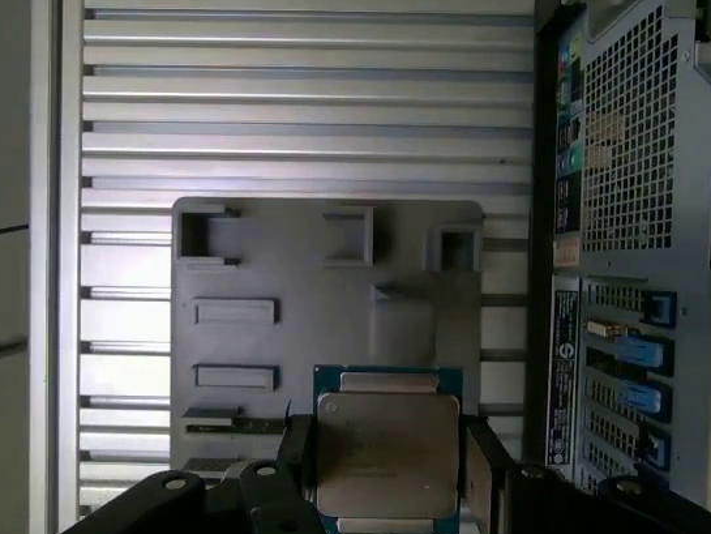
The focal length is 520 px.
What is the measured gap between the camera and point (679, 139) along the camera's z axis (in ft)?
0.720

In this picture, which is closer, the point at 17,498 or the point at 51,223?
the point at 51,223

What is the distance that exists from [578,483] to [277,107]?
33.2cm

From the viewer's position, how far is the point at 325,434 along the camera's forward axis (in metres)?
0.154

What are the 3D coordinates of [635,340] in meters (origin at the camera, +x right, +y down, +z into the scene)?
(0.129, 0.034, 0.236)

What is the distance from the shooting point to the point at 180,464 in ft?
1.180

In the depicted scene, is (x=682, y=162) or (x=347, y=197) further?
(x=347, y=197)

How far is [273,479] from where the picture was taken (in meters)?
0.108

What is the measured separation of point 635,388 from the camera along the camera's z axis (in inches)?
9.28

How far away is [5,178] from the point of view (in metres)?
1.202

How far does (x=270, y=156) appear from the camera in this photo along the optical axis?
0.368 metres

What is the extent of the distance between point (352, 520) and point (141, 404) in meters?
0.264

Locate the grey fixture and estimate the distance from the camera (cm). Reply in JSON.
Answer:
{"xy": [320, 295], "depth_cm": 36.1}

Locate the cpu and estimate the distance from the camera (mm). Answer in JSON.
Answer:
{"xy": [386, 458], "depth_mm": 154}

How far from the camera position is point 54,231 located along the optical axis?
1.210 ft

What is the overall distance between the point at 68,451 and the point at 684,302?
0.396 meters

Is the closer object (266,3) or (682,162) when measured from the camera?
(682,162)

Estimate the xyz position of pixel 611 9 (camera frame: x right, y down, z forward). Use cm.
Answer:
(13.9, -14.0, 28.3)

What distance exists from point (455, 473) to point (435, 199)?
24.3 cm
